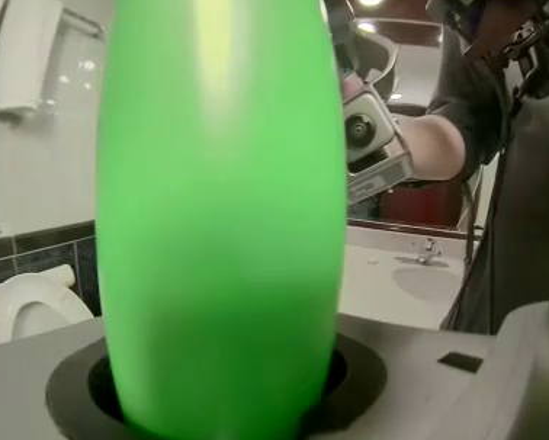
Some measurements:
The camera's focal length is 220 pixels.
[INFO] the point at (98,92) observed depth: 0.553 m
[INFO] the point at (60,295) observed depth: 0.394 m
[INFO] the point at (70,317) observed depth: 0.407 m
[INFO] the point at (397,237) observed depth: 1.072 m
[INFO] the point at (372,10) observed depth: 0.818 m
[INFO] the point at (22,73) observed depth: 0.233 m
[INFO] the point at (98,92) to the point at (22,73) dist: 0.342 m
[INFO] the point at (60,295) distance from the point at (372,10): 1.706 m
